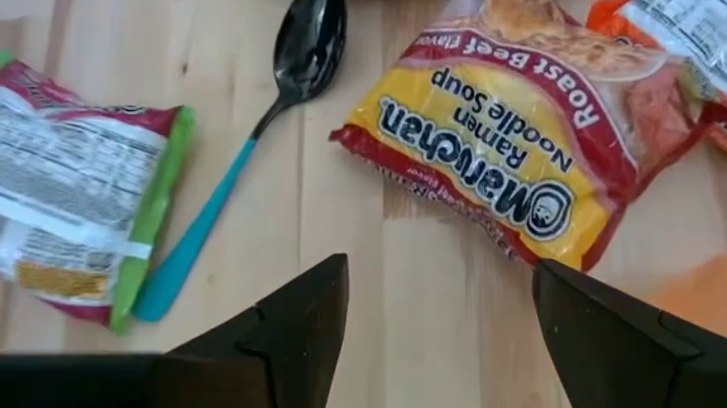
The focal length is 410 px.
Suppose the red ramen packet seen at <506, 164> stays put and the teal handle seen at <252, 139> gets nudged away from it. Seen from the camera, does the teal handle seen at <252, 139> slide right or left? -> left
A tray lid slides in from the camera's right side. Which is hidden first: the red ramen packet seen at <506, 164> or the teal handle seen at <252, 139>? -> the red ramen packet
